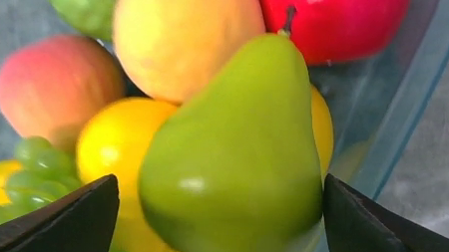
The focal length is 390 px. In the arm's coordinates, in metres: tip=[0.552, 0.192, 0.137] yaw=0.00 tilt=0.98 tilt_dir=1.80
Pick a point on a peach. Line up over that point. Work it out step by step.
Peach: pixel (59, 80)
Spot straight below the gripper: (218, 186)
Error right in the picture ~ -0.112 m
Error up in the picture ~ 0.056 m
Picture right, in the arm's axes = (cos(yaw), sin(yaw)) = (cos(0.00), sin(0.00)) = (1.000, 0.000)
Picture up, in the arm's axes = (-sin(yaw), cos(yaw)) = (0.000, 1.000)
Move = error right * picture right + error up * picture up = -0.112 * (1.000, 0.000) + 0.056 * (0.000, 1.000) = (-0.112, 0.056) m
Goal = tip + move = (0.552, 0.192) + (-0.112, 0.056) = (0.440, 0.248) m
Distance to move = sqrt((-0.112)**2 + 0.056**2) = 0.125 m
Lined up before the move (within 0.02 m)? 0.125 >= 0.02, so no
